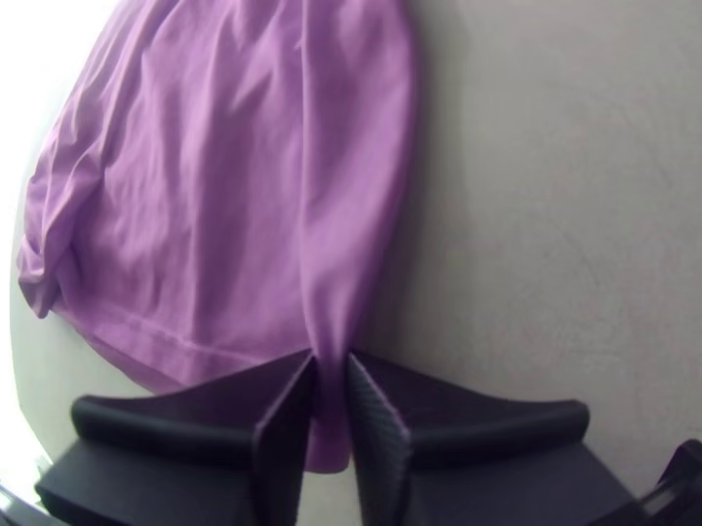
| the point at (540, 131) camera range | 3.9 inches |
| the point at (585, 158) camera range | 3.7 inches |
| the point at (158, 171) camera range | 6.1 inches |
